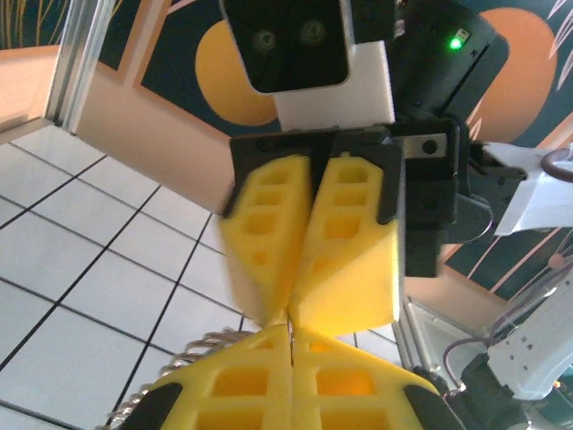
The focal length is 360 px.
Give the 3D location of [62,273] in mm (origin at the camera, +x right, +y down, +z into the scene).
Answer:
(-247, 63, 389)

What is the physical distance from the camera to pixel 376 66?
137mm

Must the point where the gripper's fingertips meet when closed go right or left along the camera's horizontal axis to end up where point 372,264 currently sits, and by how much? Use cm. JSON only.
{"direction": "right", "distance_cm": 2.3}

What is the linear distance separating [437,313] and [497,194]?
662mm

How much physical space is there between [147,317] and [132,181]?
26.4 centimetres

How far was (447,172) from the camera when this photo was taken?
150mm

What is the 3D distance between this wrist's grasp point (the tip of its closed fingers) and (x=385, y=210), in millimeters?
46

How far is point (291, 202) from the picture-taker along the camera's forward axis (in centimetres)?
11.6

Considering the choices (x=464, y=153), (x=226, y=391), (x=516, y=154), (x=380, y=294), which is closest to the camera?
(x=226, y=391)

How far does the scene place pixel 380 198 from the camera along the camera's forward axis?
0.351ft

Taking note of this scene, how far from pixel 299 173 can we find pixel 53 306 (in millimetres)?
349

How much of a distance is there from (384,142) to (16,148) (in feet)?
1.808

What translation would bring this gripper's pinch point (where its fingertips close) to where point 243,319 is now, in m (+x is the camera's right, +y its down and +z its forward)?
(-0.057, 0.106, 0.392)

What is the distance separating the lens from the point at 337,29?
0.407ft

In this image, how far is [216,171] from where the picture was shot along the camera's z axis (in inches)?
27.14

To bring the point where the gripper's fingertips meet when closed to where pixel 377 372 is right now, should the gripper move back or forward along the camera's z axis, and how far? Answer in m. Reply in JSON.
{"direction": "back", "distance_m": 0.025}

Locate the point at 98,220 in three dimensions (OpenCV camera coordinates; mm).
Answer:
(-251, 5, 476)

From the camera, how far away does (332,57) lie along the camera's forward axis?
13.1cm

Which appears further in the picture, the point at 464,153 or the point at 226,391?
the point at 464,153

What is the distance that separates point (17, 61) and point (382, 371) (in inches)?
24.50

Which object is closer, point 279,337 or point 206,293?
point 279,337

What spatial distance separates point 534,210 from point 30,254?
0.480 m

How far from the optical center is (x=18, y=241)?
0.389 metres

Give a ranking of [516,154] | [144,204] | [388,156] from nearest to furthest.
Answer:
1. [388,156]
2. [516,154]
3. [144,204]

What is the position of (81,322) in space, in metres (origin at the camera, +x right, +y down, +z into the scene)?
(-0.209, 0.108, 0.360)

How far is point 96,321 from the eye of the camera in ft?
1.217

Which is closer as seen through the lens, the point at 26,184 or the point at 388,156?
the point at 388,156
